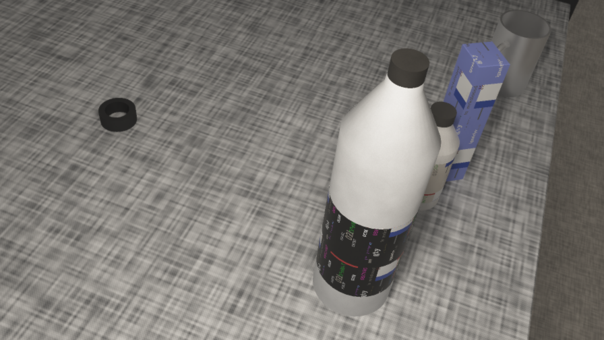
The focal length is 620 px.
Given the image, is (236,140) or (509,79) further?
(509,79)

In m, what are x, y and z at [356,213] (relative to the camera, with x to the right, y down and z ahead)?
(0.049, 0.039, 0.551)

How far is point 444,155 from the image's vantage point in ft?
2.339

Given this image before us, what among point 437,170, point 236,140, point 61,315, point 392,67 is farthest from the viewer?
point 236,140

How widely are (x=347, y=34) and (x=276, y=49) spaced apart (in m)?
0.133

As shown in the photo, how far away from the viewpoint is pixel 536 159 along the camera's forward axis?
2.850 feet

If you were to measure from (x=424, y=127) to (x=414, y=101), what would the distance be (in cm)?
2.5

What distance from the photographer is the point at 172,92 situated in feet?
2.943

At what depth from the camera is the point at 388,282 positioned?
0.643 meters

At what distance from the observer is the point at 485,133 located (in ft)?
2.941

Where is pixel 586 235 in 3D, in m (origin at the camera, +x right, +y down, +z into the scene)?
(0.898, 0.208, 1.947)

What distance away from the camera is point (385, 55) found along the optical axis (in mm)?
1007

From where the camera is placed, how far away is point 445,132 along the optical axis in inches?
27.77

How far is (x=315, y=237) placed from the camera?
0.740 metres

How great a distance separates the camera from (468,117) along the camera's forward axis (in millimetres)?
738

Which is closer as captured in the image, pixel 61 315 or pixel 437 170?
pixel 61 315

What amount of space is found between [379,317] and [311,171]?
0.224 metres

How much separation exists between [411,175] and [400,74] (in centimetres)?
8.9

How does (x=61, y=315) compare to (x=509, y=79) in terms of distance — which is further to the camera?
(x=509, y=79)

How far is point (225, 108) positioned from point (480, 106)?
35.7cm

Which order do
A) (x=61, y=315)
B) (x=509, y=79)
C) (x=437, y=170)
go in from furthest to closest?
1. (x=509, y=79)
2. (x=437, y=170)
3. (x=61, y=315)

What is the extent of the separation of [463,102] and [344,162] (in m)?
0.259

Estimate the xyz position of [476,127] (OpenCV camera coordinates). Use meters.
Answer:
(0.215, -0.052, 0.756)
